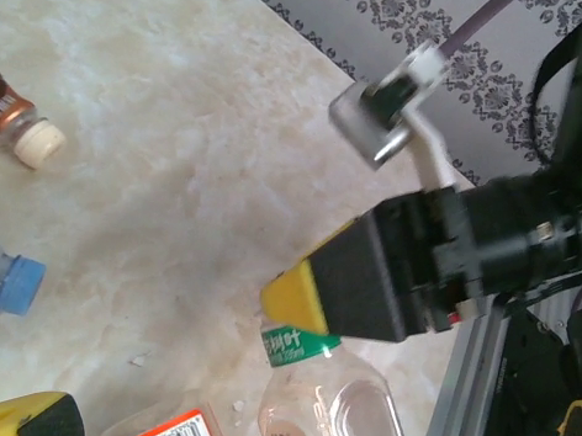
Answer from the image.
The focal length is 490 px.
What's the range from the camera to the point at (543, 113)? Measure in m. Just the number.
0.598

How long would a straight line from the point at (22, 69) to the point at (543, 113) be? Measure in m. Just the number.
0.564

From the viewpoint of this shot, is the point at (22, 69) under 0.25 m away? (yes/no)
No

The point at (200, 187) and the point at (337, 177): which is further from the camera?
point at (337, 177)

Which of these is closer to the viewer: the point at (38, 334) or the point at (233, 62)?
point at (38, 334)

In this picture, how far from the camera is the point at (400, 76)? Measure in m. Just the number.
0.231

